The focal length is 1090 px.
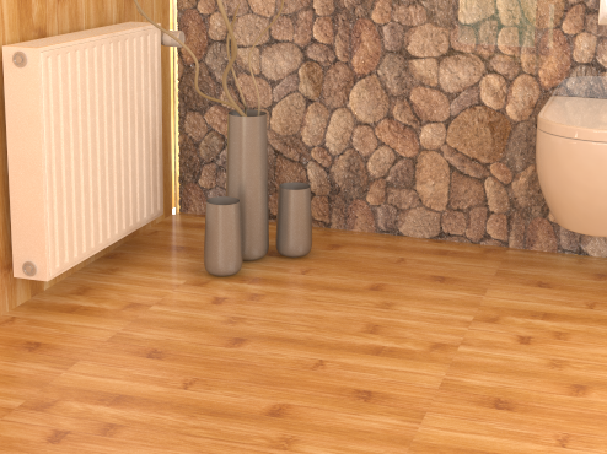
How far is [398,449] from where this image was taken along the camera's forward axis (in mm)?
2199

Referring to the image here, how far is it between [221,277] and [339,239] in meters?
0.53

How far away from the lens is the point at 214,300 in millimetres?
3007

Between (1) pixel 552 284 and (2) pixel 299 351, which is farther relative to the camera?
(1) pixel 552 284

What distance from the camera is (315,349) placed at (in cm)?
269

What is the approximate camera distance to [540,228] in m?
3.42

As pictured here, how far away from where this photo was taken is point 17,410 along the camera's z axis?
2.35 meters

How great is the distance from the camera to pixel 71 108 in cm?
285

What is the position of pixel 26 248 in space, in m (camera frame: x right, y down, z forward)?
(-0.71, 0.05, 2.83)

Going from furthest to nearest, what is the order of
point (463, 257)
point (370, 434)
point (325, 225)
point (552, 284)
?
point (325, 225)
point (463, 257)
point (552, 284)
point (370, 434)

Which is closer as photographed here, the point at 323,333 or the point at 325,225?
the point at 323,333

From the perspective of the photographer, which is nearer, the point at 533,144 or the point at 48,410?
the point at 48,410

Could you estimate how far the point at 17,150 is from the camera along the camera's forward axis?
109 inches

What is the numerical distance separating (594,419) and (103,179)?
148cm

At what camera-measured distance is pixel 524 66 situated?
10.8 feet

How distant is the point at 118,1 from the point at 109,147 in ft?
1.66

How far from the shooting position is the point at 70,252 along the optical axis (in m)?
2.92

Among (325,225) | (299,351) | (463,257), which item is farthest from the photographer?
(325,225)

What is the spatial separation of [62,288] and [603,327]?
1481 millimetres

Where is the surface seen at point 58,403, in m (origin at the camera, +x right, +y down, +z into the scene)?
(-0.53, 0.38, 2.39)

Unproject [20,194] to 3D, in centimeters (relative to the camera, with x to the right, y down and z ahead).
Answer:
(-72, -8, 279)

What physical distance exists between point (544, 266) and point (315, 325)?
867mm

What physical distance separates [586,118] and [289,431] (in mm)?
1260
